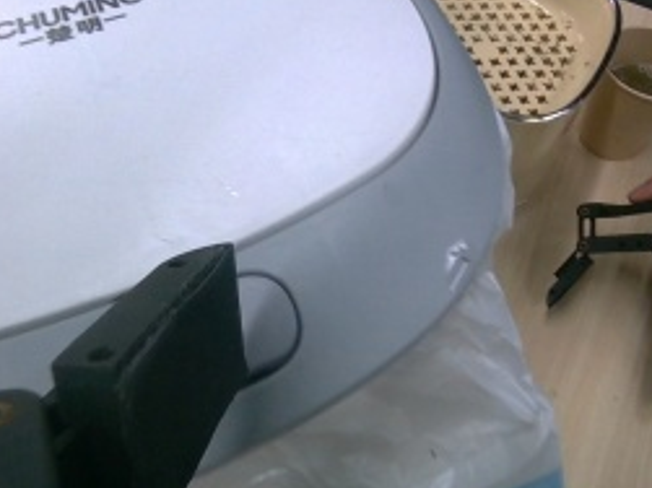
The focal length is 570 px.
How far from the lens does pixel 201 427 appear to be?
0.082 metres

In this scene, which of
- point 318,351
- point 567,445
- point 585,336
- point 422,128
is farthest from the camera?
point 585,336

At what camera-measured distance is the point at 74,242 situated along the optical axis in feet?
0.409

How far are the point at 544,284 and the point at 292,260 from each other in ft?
0.998

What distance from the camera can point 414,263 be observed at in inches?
4.81

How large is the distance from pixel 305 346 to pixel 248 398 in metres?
0.015

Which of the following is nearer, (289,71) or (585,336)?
(289,71)

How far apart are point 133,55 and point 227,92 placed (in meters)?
0.027

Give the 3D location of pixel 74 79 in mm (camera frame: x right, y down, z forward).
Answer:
(-61, -40, 145)

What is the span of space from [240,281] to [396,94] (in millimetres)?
61

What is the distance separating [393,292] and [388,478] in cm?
4.8

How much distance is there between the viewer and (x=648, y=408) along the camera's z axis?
0.335 meters

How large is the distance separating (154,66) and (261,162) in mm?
40

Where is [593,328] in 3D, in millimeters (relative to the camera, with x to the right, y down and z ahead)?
(181, 57, 361)

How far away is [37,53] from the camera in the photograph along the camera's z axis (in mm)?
150

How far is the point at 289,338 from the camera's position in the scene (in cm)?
11.5

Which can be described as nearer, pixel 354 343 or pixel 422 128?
pixel 354 343

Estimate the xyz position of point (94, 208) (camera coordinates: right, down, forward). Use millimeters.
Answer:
(-49, -8, 128)

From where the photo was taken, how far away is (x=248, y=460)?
0.128 metres

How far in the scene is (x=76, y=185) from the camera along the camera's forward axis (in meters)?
0.131

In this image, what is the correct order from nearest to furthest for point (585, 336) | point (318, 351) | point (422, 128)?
point (318, 351) → point (422, 128) → point (585, 336)

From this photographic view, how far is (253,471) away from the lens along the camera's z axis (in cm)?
13.0

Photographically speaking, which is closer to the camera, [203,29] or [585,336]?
[203,29]
